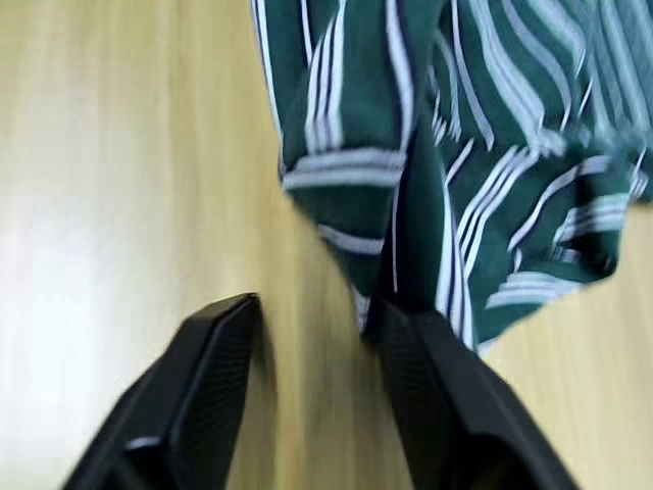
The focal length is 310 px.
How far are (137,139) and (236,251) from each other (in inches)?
1.92

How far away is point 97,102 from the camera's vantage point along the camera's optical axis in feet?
0.33

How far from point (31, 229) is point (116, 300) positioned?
31 mm

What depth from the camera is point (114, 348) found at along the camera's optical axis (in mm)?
89

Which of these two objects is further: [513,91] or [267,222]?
[513,91]

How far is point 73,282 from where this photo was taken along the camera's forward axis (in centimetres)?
8.8

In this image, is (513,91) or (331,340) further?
(513,91)

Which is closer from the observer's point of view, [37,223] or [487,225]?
[37,223]

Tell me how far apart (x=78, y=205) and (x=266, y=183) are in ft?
0.18

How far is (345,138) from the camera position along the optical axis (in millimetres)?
78

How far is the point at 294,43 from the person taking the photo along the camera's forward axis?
0.377 ft

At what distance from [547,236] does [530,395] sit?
65 millimetres

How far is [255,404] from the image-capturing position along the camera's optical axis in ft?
0.32

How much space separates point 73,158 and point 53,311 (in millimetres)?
46

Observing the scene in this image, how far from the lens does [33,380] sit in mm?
80

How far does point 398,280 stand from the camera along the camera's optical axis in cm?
9.1

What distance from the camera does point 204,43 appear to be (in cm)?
11.1

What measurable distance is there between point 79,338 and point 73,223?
0.110 feet

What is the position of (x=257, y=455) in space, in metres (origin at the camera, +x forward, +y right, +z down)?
(0.092, -0.020, 0.057)

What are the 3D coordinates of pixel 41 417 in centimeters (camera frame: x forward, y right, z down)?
(7.9, -7.4, 4.0)

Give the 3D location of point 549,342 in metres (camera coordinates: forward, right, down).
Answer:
(0.128, 0.092, 0.032)
